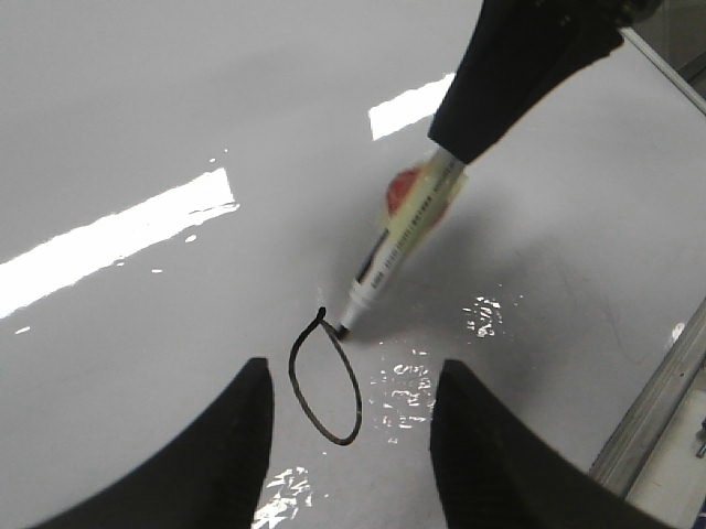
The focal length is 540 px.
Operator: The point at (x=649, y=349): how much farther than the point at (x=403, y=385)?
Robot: roughly 8.6cm
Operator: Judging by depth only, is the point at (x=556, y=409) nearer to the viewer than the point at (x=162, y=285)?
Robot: nope
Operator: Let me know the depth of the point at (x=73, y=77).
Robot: roughly 27.5cm
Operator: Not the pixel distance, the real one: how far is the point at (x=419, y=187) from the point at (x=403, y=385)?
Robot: roughly 9.8cm
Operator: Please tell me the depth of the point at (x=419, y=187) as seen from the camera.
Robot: roughly 24.0cm
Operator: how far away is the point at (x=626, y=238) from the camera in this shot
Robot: roughly 40.5cm
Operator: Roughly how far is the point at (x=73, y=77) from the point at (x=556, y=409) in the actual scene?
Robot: roughly 30.6cm
